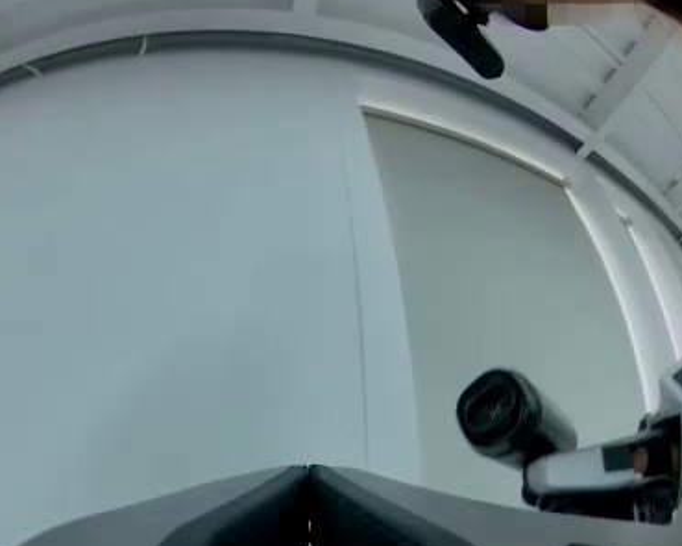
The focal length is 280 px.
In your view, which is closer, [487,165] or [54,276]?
[54,276]

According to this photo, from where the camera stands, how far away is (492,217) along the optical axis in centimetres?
119.3

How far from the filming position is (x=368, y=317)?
566 mm

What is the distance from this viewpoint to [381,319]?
573mm

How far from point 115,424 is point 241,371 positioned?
0.234m

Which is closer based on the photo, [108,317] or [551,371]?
[108,317]

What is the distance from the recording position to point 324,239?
645 millimetres

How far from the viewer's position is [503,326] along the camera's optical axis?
2.852ft

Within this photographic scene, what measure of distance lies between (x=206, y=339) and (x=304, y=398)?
20.3cm

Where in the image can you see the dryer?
(511, 411)

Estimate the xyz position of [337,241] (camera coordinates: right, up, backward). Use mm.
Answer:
(-8, 73, -652)

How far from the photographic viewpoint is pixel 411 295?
0.826 meters

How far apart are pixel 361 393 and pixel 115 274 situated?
0.540 m

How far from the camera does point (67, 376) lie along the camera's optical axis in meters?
0.333

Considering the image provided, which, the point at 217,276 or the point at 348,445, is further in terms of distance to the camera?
the point at 217,276

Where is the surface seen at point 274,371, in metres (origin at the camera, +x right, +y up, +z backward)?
(-0.114, -0.167, -0.449)

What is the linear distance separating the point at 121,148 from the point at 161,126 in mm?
150

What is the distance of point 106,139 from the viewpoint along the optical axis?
686 millimetres
